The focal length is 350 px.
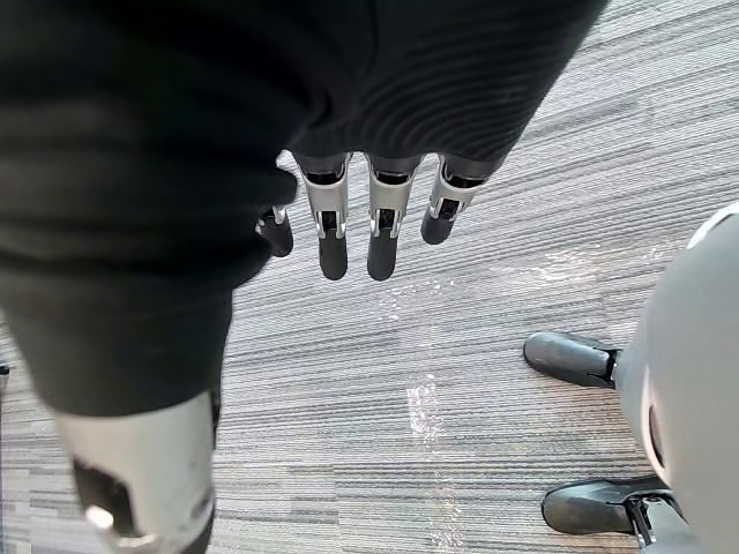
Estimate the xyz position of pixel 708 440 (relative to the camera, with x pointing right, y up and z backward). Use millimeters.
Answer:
(166, -72, -161)

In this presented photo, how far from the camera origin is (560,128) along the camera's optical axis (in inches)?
21.50

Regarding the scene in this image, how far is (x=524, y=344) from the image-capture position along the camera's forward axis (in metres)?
0.523

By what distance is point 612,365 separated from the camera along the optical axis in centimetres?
45.9

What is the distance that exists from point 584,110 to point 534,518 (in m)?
0.616

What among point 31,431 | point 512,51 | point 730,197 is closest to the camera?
point 512,51

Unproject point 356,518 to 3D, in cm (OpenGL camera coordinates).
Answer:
(-0.3, -39.7, -60.2)

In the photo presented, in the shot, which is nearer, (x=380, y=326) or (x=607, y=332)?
(x=607, y=332)

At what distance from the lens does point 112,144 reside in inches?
1.54

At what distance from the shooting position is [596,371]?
1.521ft

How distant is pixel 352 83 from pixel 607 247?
0.577m

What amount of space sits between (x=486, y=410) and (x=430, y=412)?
0.088 metres

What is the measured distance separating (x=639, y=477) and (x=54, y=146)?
64.9 centimetres

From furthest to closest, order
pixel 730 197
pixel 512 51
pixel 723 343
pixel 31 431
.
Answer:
pixel 31 431, pixel 730 197, pixel 723 343, pixel 512 51

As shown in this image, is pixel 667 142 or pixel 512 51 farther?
pixel 667 142

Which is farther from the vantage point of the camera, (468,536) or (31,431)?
(31,431)

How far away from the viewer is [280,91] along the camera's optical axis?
4.7 centimetres

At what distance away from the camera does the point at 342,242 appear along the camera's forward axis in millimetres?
153

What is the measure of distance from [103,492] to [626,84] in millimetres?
725

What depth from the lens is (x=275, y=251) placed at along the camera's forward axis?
16.0 cm

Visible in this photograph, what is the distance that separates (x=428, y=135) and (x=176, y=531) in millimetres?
89

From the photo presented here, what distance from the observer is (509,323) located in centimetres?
54.1

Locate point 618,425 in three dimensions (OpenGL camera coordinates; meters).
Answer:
(0.358, -0.189, -0.479)
